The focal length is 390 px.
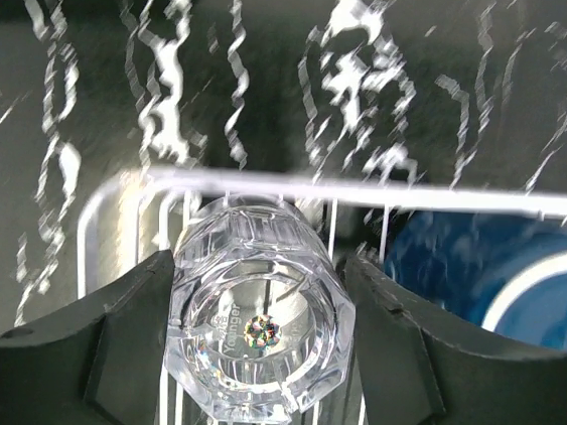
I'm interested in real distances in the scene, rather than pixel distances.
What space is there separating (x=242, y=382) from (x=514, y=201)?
0.204 metres

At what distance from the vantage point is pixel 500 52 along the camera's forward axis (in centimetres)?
22.7

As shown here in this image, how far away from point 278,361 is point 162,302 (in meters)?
0.045

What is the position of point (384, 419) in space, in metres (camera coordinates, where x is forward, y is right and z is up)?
(0.104, 0.027, -0.055)

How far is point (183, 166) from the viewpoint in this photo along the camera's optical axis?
0.218m

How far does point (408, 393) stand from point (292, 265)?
0.052m

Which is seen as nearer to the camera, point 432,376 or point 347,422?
point 432,376

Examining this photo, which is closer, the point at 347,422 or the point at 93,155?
the point at 93,155

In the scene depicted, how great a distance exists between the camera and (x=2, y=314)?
221mm

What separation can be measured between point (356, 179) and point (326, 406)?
15.0cm

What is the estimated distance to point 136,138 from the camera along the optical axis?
211mm

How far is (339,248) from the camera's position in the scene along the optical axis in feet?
0.781

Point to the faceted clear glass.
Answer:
(253,321)

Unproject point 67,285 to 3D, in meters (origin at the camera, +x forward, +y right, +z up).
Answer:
(0.222, -0.125, -0.043)

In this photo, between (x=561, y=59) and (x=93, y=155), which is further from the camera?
(x=561, y=59)

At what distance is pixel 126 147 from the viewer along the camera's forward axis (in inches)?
8.34

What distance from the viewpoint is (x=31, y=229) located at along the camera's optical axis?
0.701 ft

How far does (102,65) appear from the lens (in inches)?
7.97
